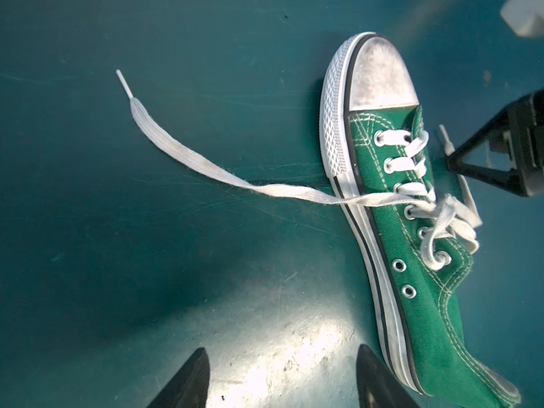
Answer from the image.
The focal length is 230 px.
Input: If y grows downward from the top of the photo, does the ribbed white sole seen at <334, 148> have a bigger y than the small green canvas sneaker seen at <416, 237>?
Output: No.
Input: Suppose a robot labels objects in order along a horizontal pass, and the small green canvas sneaker seen at <416, 237> gets a later label than the ribbed white sole seen at <334, 148>. Did it start at the left or right?
Output: Left.
Input: After the wrist spins the camera half a turn around its viewing axis, where would the small green canvas sneaker seen at <416, 237> be relative to the ribbed white sole seen at <334, 148>: right or left?
Output: Left.
